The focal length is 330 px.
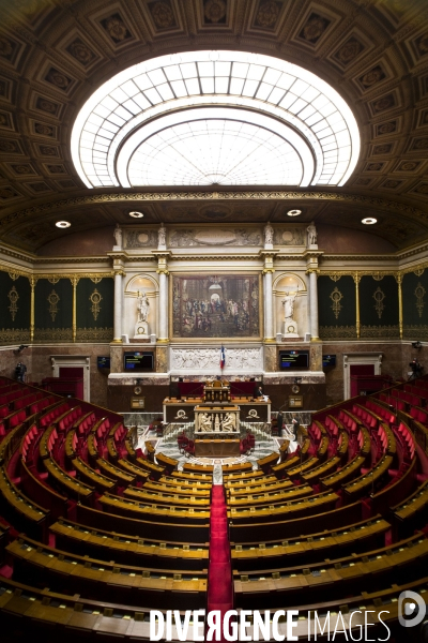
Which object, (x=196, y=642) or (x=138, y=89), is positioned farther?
(x=138, y=89)

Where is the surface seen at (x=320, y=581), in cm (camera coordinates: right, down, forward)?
(109, 265, 334)

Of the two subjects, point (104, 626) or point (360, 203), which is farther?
point (360, 203)

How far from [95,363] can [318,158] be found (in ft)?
48.0

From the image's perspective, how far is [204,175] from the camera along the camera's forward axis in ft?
46.8

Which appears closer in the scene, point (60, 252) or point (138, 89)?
point (138, 89)

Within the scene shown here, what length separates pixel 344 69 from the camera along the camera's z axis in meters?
8.12

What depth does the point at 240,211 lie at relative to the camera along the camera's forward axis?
16.5 meters

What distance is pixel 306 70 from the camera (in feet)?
27.7

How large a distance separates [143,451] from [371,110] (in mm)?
13197

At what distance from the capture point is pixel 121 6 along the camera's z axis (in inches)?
259

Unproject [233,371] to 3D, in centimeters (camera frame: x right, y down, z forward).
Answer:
(105, 263, 1728)

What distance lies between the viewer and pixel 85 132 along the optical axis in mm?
11109

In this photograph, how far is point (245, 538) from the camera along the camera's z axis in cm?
470

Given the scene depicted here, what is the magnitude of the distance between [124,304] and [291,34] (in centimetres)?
1359

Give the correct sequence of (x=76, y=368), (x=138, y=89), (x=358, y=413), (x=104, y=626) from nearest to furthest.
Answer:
(x=104, y=626), (x=138, y=89), (x=358, y=413), (x=76, y=368)

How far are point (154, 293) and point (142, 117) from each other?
8.71m

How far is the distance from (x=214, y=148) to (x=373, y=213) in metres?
8.43

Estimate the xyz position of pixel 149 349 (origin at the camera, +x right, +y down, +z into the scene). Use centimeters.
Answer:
(-339, 149, 1714)

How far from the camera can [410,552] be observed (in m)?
3.65

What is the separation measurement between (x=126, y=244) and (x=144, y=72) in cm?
976

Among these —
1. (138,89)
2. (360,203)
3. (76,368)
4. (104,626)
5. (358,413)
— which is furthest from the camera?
(76,368)

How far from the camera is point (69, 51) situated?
7.53 meters
